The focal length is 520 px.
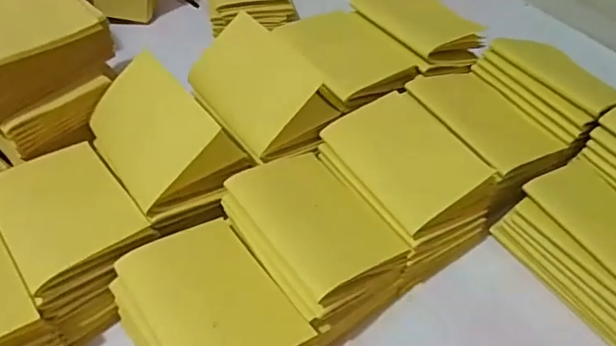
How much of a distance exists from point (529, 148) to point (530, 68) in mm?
108

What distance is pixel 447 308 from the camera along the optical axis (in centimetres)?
60.8

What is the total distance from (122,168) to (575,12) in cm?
73.2

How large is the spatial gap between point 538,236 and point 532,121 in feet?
0.49

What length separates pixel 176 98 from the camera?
2.016 ft

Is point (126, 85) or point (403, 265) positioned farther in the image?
point (126, 85)

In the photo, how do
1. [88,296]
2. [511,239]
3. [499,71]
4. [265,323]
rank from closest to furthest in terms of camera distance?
1. [265,323]
2. [88,296]
3. [511,239]
4. [499,71]

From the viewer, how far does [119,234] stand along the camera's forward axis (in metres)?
0.53

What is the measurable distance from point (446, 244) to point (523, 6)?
1.643ft

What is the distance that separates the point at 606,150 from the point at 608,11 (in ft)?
1.07

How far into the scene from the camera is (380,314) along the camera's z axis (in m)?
0.56

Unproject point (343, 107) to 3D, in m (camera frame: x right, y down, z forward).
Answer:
(0.042, -0.077, 0.595)

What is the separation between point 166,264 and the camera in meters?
0.48

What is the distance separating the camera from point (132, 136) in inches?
23.95

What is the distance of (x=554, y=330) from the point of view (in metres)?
0.54

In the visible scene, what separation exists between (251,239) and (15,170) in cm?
26.8

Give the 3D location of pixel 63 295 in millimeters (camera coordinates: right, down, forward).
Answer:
(-220, 109, 488)

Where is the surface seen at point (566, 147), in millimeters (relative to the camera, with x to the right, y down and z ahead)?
(299, -29, 590)

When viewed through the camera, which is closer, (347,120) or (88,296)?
(88,296)

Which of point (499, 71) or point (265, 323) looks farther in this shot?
point (499, 71)

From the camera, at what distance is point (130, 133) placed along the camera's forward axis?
0.61 m

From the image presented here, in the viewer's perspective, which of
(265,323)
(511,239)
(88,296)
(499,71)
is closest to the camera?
(265,323)

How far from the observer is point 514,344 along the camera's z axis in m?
0.56
